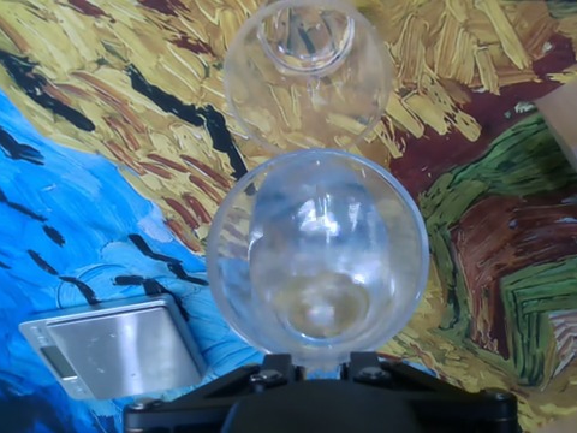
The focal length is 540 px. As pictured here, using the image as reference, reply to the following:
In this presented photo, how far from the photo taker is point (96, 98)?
344 mm

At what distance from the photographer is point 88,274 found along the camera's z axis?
0.435 meters

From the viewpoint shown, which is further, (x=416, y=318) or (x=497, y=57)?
(x=416, y=318)

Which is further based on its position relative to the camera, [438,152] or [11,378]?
[11,378]

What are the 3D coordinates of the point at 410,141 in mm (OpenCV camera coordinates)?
(82, -50, 358)

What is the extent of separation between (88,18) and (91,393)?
334mm

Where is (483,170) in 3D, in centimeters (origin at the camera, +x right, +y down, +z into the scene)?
(13.6, -3.2, 36.9)

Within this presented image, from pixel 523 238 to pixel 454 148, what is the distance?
0.107 meters

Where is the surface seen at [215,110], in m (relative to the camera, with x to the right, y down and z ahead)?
(-0.046, -0.067, 0.347)

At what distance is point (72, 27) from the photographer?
12.52 inches

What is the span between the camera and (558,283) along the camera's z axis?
0.439 metres

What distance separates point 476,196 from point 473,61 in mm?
103

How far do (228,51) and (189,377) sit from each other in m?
0.298

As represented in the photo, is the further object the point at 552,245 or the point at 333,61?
the point at 552,245

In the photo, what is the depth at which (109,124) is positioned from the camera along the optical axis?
35.5cm

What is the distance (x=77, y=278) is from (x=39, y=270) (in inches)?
1.09

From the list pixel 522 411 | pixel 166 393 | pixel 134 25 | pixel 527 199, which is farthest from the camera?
pixel 522 411

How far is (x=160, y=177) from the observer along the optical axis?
377 millimetres

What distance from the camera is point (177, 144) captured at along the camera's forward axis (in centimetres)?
36.3

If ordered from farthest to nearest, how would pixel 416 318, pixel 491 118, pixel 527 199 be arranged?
pixel 416 318, pixel 527 199, pixel 491 118

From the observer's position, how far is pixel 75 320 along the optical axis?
0.445 m

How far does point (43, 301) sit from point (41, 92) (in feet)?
0.608

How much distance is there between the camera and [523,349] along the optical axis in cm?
48.9
